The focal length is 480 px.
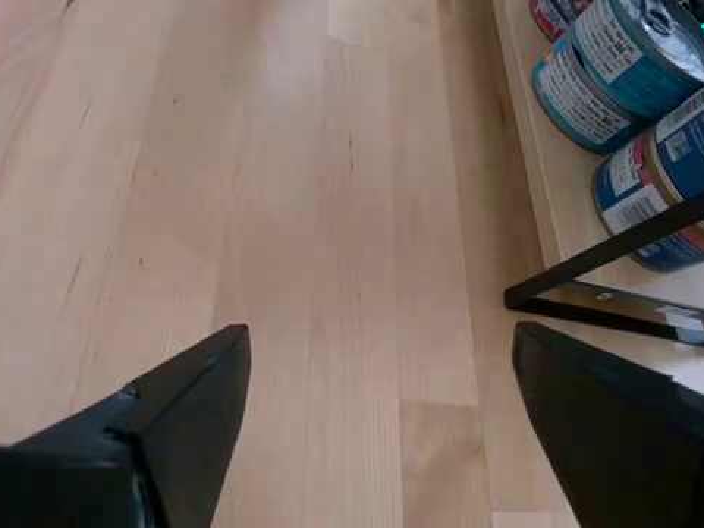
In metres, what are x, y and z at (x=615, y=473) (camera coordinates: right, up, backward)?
(0.041, -0.032, -0.075)

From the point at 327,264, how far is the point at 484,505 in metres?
0.137

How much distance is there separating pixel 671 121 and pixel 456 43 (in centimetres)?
18.5

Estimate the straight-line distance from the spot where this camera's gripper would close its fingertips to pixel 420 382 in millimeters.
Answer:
139

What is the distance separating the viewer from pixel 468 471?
0.230m

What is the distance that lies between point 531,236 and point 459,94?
0.118m

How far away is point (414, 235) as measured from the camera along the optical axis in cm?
27.8

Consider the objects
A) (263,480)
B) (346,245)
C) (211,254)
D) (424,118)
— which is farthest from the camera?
(424,118)

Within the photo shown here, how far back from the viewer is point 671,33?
26.2 cm

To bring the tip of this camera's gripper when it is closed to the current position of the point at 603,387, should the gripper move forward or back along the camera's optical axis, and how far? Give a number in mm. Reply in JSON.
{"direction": "back", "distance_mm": 33}

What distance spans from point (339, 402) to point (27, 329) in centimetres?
13.1

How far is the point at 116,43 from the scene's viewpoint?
0.821 feet

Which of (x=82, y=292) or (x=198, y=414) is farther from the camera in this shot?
(x=82, y=292)

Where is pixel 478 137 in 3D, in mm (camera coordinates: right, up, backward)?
(89, 90, -340)

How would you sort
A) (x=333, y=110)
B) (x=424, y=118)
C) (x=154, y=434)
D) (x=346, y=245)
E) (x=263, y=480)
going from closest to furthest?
(x=154, y=434) → (x=263, y=480) → (x=346, y=245) → (x=333, y=110) → (x=424, y=118)

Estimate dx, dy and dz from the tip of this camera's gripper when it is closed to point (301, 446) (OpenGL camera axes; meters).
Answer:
(-0.029, -0.060, -0.094)

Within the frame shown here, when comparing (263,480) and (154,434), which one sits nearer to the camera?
(154,434)

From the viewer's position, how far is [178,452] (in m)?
0.070

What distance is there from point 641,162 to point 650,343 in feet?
0.437

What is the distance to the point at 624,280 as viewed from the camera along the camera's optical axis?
0.265 metres

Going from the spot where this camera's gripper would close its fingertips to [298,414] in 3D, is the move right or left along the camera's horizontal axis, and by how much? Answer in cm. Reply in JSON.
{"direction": "left", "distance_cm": 3.0}

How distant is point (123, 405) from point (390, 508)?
0.172 metres

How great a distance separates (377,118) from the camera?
307mm

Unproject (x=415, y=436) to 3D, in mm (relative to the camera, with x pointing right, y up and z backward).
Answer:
(30, -81, -227)

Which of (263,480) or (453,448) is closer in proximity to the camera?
(263,480)

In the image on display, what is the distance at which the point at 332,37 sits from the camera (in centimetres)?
32.3

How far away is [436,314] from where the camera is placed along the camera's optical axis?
261 mm
